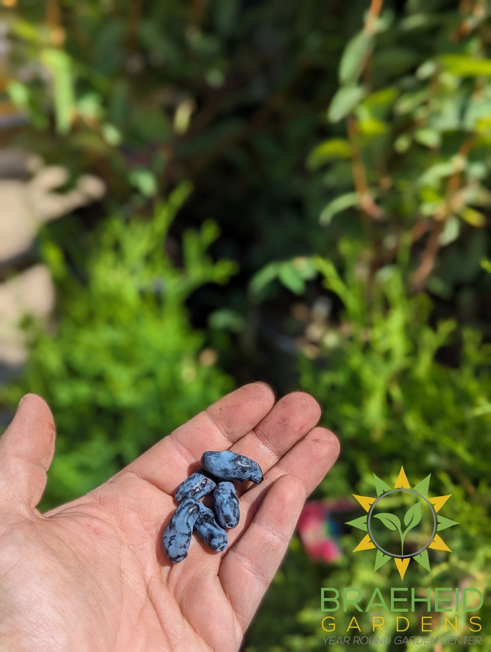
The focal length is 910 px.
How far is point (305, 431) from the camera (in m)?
0.38
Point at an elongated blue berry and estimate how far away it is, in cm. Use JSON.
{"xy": [180, 531], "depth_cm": 35.0}
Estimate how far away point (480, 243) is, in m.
0.51
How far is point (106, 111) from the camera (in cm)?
50.8
